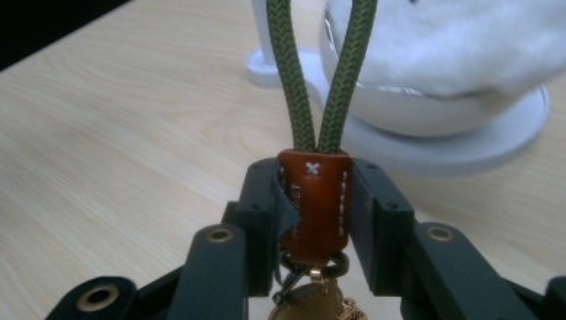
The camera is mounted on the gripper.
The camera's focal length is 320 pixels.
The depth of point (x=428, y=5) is 16.5 cm.
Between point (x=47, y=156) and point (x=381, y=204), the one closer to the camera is point (x=381, y=204).
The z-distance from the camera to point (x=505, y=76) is 13.4 cm.
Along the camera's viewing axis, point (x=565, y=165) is 20.6 cm out.
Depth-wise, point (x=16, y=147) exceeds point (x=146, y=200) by 6.4 cm.
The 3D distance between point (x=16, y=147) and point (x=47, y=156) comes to 4.4 cm.
